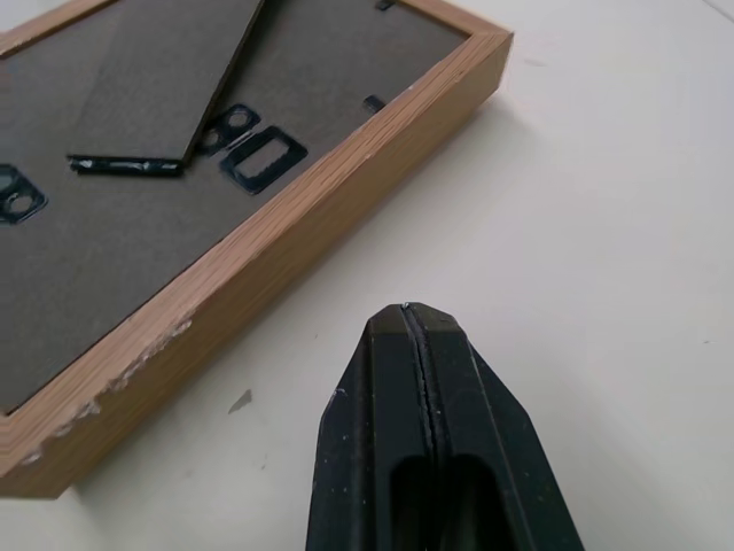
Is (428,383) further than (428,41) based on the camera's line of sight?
No

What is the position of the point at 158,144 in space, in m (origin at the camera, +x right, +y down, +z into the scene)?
(-0.056, -0.036, 0.124)

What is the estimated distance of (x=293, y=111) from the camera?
13.1 centimetres

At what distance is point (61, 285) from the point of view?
0.339ft

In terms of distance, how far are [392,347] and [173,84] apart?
4.40 inches

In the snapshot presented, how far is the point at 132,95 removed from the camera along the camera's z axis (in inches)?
5.27

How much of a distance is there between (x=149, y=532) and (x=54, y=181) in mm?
92

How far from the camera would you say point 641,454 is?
3.94 inches

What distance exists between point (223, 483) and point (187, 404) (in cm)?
2.1

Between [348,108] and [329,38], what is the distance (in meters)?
0.035

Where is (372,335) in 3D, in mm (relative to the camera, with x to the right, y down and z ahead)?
(2, 10, 75)

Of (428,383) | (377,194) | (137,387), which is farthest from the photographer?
(377,194)

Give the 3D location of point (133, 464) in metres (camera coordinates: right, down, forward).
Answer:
(-0.052, 0.043, 0.102)

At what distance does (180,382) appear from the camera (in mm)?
107

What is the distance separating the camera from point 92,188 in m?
0.119

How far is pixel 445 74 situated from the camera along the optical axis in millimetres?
132

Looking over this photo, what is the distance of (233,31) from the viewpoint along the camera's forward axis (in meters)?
0.146

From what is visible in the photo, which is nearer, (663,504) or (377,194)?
(663,504)

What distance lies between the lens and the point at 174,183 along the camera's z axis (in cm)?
11.9

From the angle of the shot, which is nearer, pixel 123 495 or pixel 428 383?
pixel 428 383

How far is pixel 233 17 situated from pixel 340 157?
2.92 inches

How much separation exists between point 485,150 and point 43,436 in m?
0.138

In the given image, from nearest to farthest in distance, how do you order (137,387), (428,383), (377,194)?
(428,383) → (137,387) → (377,194)
